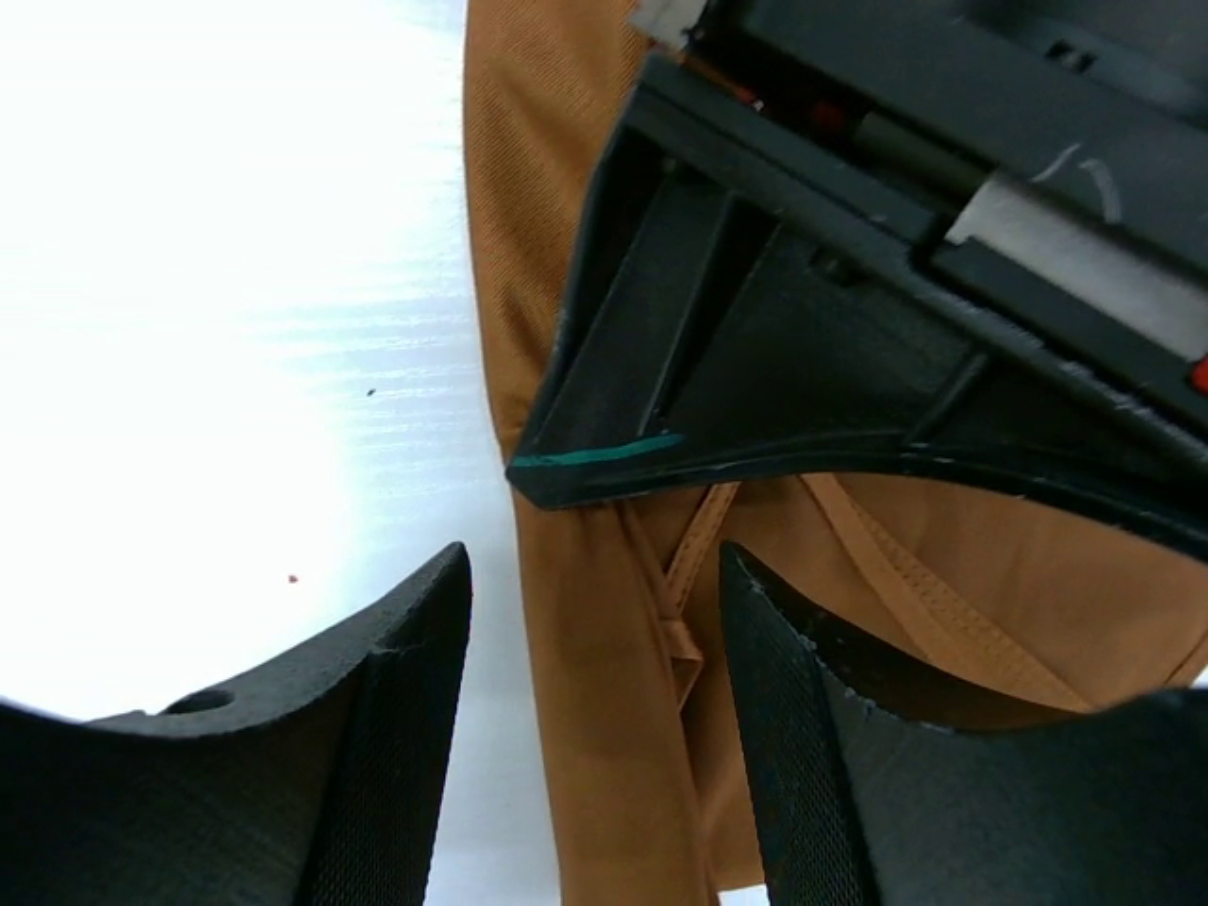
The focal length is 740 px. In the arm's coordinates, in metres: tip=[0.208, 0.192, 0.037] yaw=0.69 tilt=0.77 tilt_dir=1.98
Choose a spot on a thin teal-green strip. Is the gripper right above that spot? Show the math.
Thin teal-green strip: at (595, 453)
Going straight down, the gripper lands at: (566, 531)
Gap right in the picture ≈ -0.001 m
Gap up in the picture ≈ 0.021 m
Picture right, in the arm's axes = (cos(yaw), sin(yaw)) = (cos(0.69), sin(0.69)) = (0.771, 0.637)
Picture up, in the arm's axes = (-sin(yaw), cos(yaw)) = (-0.637, 0.771)
Move = gap right * picture right + gap up * picture up = -0.001 * (0.771, 0.637) + 0.021 * (-0.637, 0.771) = (-0.014, 0.016) m
Target = tip + move = (0.208, 0.192) + (-0.014, 0.016) = (0.194, 0.208) m
Distance to move = sqrt((-0.014)^2 + 0.016^2) = 0.021 m
Lined up (within 0.02 m)? 0.021 >= 0.02, so no
